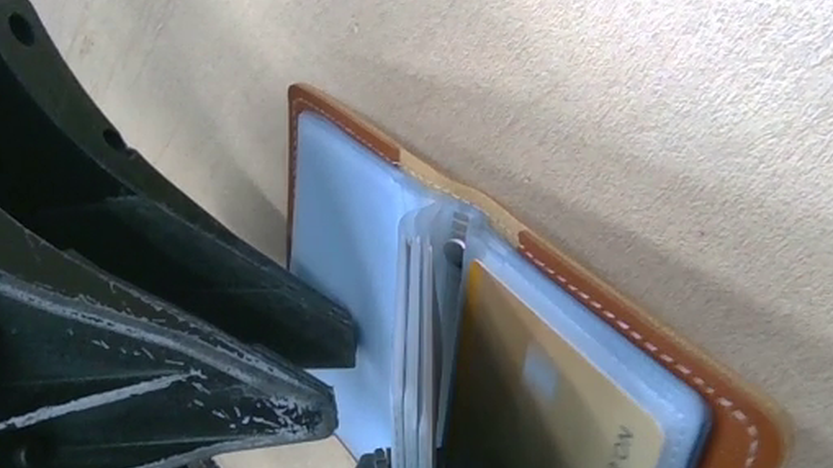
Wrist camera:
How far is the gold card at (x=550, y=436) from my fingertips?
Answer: 3 centimetres
